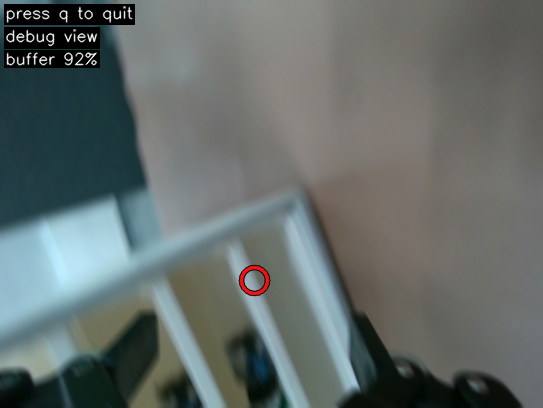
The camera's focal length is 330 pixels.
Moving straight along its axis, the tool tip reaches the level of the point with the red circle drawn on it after 121 mm.
